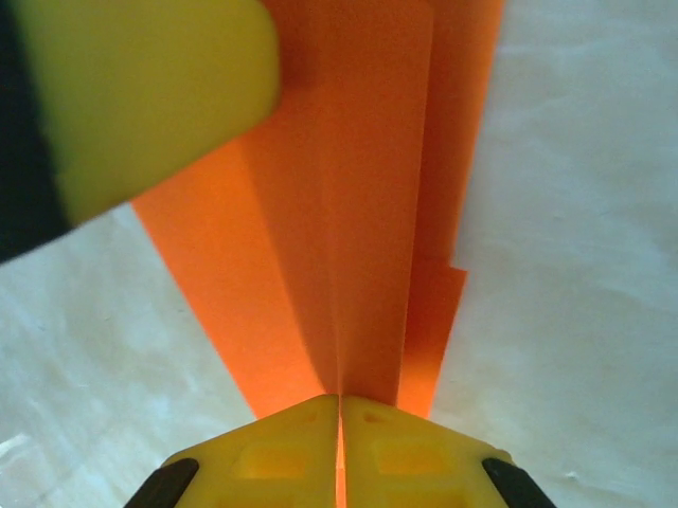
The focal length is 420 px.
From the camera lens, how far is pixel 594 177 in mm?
67

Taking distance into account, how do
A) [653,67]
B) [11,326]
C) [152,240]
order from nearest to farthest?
1. [653,67]
2. [152,240]
3. [11,326]

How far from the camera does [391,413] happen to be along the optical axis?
0.260 feet

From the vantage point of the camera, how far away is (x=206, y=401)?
0.424 ft

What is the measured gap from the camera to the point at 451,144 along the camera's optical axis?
0.228 ft

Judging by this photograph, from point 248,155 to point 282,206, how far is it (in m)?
0.012

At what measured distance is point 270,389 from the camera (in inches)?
4.14

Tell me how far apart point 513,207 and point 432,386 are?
0.136ft

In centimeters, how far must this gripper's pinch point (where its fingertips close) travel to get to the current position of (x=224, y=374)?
4.5

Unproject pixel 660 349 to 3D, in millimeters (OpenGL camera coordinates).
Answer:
(53, -15, -68)

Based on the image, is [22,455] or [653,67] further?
[22,455]

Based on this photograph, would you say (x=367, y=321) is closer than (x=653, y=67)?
No

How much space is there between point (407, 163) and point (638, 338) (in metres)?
0.049

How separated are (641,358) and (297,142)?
7.0 centimetres

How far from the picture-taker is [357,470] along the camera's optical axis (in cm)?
6.1

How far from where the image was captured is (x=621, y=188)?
6.6 cm

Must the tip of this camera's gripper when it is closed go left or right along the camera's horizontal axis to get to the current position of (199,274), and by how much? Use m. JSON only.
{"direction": "left", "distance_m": 0.036}

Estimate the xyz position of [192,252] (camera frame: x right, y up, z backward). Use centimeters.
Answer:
(-3.7, 0.2, -10.5)

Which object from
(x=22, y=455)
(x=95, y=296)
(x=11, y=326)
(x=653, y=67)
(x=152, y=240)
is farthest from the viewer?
(x=22, y=455)

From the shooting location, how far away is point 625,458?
7.5 centimetres

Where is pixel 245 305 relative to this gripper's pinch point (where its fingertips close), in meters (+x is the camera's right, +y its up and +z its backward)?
(-0.023, 0.024, -0.005)

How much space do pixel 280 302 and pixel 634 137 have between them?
70mm

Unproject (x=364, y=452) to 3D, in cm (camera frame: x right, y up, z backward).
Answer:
(0.4, -3.1, -6.5)

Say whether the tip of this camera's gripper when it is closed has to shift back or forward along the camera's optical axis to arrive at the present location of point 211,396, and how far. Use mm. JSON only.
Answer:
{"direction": "forward", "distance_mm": 34}

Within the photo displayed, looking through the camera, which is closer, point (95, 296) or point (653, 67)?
point (653, 67)

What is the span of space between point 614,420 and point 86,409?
0.182 m

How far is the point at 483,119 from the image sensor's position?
73 millimetres
